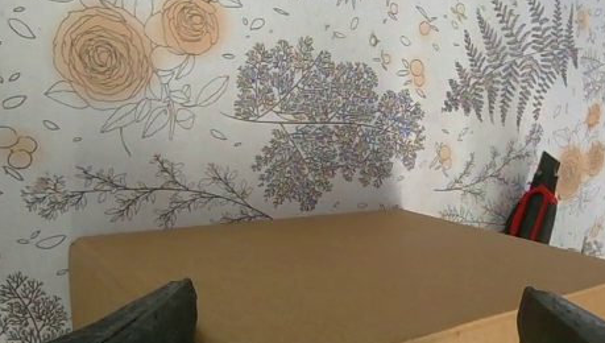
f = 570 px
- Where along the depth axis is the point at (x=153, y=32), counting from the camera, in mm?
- 263 mm.
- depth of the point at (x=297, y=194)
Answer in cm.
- 31.2 cm.
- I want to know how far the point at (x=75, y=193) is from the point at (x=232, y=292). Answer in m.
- 0.105 m.
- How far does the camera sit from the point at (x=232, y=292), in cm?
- 18.3 cm.
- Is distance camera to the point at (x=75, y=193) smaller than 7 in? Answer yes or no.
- No.
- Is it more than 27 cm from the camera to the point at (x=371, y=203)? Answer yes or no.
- Yes.
